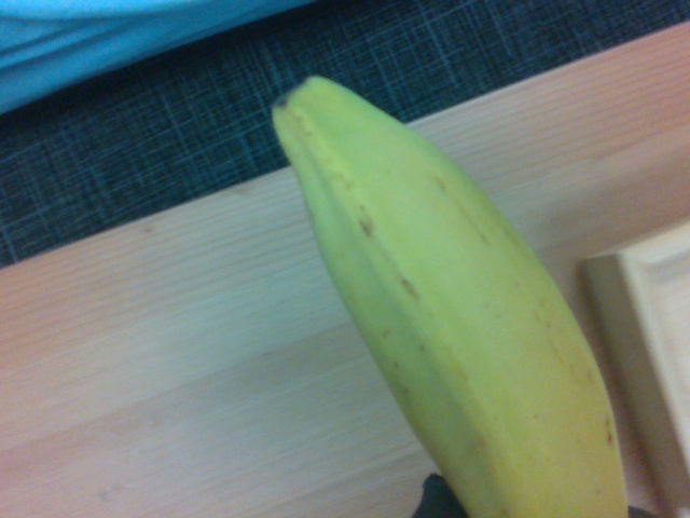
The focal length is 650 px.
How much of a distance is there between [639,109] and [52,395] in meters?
0.255

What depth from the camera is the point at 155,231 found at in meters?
0.257

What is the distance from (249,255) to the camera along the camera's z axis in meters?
0.257

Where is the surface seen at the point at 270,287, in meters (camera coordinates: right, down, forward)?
(-0.030, 0.014, 0.256)

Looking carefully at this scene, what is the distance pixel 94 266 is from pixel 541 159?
18.1 cm

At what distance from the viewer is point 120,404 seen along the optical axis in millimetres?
251

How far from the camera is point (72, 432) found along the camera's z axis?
0.250m

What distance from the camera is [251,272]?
10.10 inches

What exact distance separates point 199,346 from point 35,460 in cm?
7.4

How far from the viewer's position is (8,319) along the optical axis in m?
0.254

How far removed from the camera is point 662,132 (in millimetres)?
263

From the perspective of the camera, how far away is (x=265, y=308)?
0.837ft

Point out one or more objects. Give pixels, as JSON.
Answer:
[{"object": "banana", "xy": [453, 345]}]

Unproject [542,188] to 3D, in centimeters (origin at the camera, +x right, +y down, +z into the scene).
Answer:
(7.7, -2.5, 25.9)

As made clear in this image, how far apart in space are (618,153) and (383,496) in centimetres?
16.3
